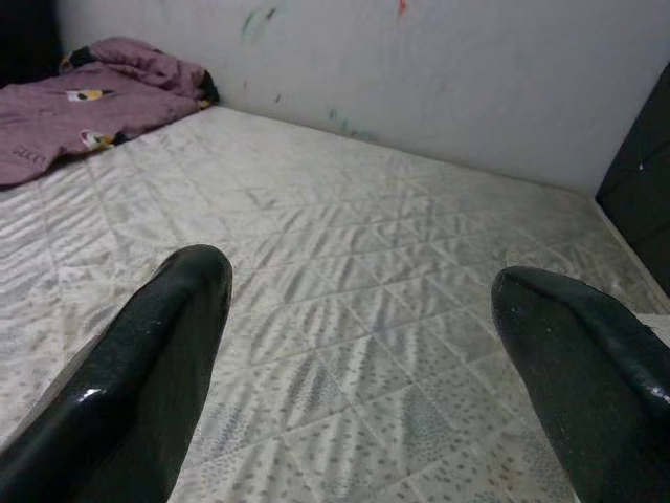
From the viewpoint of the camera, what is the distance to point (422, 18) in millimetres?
1188

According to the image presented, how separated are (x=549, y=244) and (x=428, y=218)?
286mm

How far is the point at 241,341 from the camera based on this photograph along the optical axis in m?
0.58

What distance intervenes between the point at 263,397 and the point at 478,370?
1.018 feet

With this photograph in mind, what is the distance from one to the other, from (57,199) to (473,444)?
816mm

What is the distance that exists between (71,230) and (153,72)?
82.2cm

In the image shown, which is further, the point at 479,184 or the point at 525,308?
the point at 479,184

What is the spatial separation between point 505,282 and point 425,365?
1.737ft

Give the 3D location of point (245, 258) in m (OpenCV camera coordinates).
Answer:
(-0.160, 0.015, 0.733)

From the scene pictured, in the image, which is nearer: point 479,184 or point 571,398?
point 571,398

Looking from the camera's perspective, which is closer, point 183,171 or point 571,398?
point 571,398

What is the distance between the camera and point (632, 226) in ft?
3.41

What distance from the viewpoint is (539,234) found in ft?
3.33

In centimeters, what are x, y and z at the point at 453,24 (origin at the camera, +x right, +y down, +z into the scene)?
(32.0, -62.4, 117.6)

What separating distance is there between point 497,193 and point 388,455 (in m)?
0.90

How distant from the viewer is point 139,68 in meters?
1.35

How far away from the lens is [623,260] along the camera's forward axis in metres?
0.98

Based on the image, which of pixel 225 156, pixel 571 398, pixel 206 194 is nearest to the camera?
pixel 571 398

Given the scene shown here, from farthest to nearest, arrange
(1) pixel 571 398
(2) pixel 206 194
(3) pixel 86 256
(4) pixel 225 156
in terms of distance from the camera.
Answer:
(4) pixel 225 156 > (2) pixel 206 194 > (3) pixel 86 256 > (1) pixel 571 398

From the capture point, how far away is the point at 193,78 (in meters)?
1.30

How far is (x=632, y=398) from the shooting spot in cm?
6.0

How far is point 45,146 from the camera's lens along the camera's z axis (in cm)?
91.2

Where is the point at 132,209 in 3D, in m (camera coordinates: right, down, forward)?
(-0.392, -0.077, 0.808)
